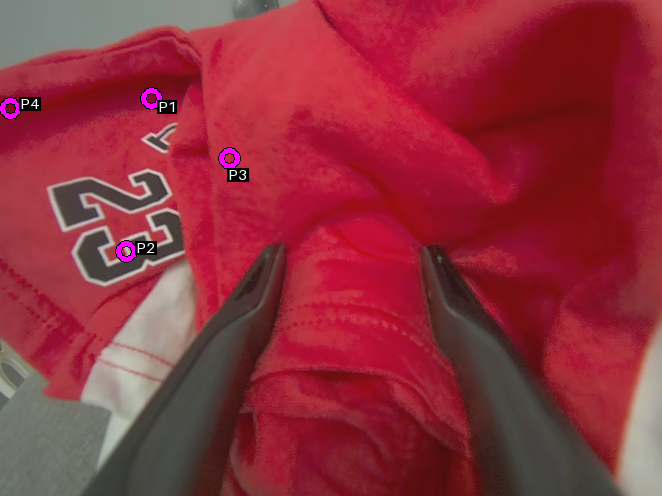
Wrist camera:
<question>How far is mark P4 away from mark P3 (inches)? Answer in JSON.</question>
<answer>{"value_in": 2.9}</answer>
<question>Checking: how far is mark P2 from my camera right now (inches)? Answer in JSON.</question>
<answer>{"value_in": 4.3}</answer>
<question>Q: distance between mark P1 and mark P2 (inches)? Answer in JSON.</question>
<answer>{"value_in": 2.3}</answer>
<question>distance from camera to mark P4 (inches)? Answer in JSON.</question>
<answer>{"value_in": 4.1}</answer>
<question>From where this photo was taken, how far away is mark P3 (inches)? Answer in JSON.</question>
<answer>{"value_in": 4.0}</answer>
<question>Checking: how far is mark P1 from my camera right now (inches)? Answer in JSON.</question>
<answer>{"value_in": 4.9}</answer>
